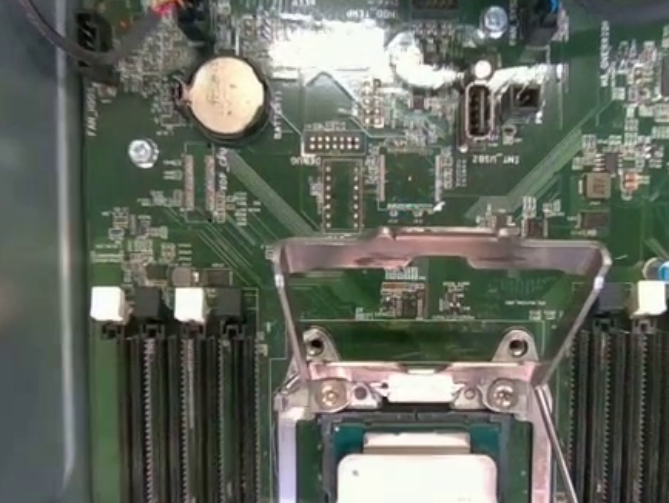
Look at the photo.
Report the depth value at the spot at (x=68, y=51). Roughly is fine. about 16 centimeters
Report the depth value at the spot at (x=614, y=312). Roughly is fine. about 16 centimeters
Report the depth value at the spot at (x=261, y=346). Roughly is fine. about 17 centimeters
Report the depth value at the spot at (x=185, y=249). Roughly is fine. about 17 centimeters
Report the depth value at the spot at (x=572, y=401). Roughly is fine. about 16 centimeters
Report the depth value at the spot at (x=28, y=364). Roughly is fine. about 15 centimeters
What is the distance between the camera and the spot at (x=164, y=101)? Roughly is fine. about 18 centimeters
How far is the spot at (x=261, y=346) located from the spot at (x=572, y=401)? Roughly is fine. about 9 centimeters
